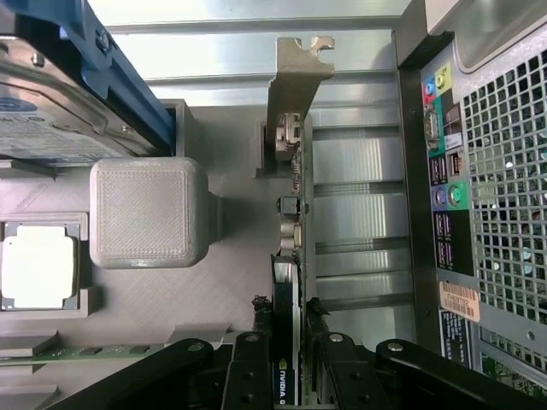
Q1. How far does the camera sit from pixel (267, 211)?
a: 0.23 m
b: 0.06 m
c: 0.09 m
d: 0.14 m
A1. a

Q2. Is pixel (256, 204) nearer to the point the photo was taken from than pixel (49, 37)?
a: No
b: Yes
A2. a

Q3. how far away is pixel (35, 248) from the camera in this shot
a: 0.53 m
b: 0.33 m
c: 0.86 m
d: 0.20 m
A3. d

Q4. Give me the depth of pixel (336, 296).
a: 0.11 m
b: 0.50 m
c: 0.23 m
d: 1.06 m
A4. c

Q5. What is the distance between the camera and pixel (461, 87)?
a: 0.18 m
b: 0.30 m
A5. a

